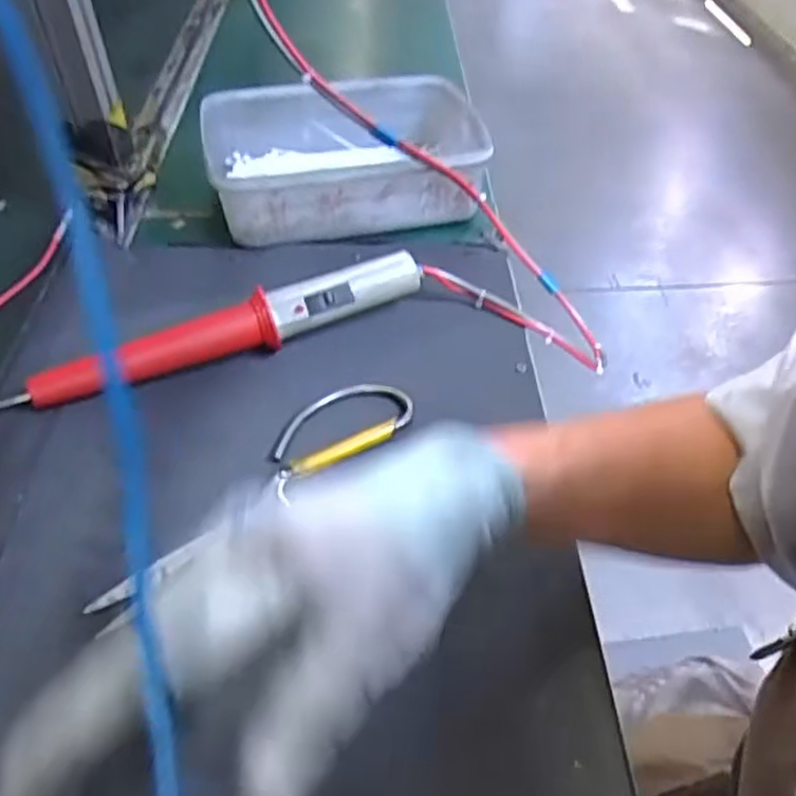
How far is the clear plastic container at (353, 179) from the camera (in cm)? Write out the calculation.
Opposite edges: (205, 170), (492, 142)
True size: about 24.3 cm
Size in the image = sqrt((492 - 205)^2 + (170 - 142)^2) = 288 px
Focal length: about 730 px
Distance from the camera = focal length * true size / size in the image = 730 * 24.3 / 288 = 61.6 cm
